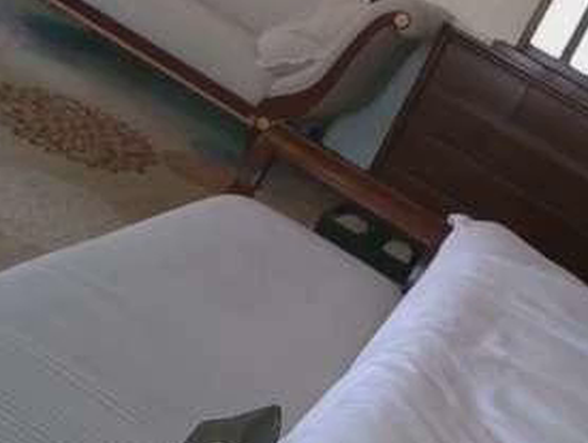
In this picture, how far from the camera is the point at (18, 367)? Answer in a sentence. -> From where the picture was taken, the point at (18, 367) is about 0.987 metres away.
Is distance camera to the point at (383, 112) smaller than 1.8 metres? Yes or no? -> no
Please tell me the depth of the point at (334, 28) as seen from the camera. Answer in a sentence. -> From where the picture was taken, the point at (334, 28) is about 3.194 metres away.
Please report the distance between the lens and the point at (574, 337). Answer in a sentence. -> Relative to the camera, the point at (574, 337) sits at a depth of 1.360 metres.
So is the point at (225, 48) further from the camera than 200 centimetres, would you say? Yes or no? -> yes
